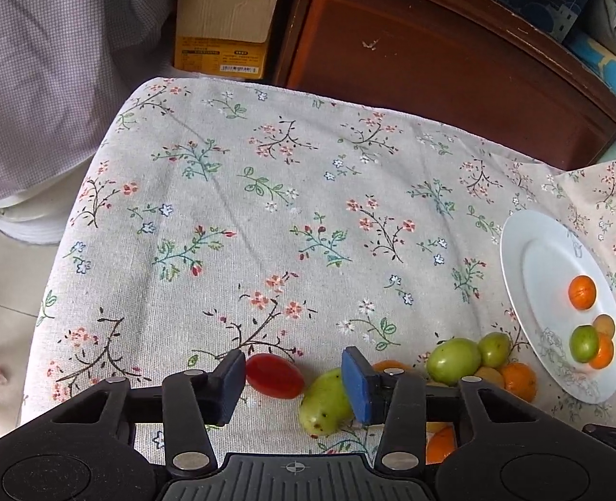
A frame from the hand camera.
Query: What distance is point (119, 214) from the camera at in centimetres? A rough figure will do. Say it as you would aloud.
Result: Twenty centimetres.
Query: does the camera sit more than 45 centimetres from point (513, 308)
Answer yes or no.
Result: No.
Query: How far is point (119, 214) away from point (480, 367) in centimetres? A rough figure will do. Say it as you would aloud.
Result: Twenty-five centimetres.
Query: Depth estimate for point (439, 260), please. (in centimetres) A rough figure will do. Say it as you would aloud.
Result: Twenty-five centimetres.
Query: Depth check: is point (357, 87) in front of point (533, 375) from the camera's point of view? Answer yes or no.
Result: No.
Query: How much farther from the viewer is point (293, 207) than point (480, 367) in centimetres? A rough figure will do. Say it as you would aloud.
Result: Five centimetres.
